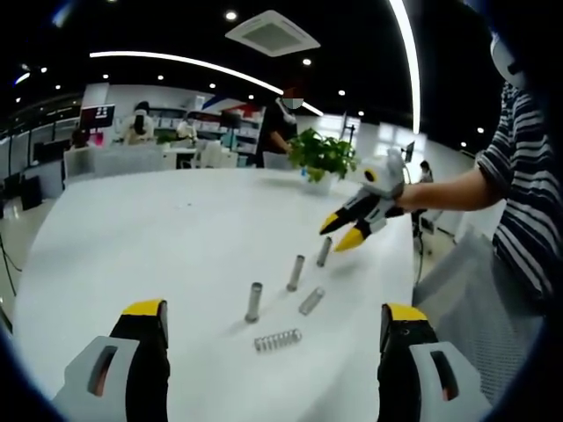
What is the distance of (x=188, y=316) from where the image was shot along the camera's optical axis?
0.181 metres

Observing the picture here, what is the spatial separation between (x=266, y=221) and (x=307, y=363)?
0.371 m

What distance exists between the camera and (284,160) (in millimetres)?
1496

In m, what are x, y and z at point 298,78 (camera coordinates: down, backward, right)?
(-3.273, -3.488, 0.454)

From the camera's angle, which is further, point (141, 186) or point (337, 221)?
point (141, 186)

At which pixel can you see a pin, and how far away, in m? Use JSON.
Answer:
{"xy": [254, 301], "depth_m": 0.186}

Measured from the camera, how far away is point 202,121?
13.268 feet

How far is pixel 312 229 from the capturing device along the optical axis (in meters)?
0.498

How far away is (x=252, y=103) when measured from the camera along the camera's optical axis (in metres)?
4.684

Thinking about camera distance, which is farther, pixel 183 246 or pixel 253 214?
pixel 253 214

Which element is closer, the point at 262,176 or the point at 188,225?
the point at 188,225

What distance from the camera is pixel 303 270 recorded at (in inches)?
12.49

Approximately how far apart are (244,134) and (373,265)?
16.698 ft

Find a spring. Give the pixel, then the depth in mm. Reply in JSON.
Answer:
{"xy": [277, 339], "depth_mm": 177}

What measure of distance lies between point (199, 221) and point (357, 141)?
16.177ft

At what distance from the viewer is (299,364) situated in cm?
15.1

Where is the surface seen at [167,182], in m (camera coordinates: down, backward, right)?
(-0.152, -0.690, -0.480)

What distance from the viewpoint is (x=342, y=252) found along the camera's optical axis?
1.309 ft

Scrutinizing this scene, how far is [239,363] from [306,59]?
4097mm
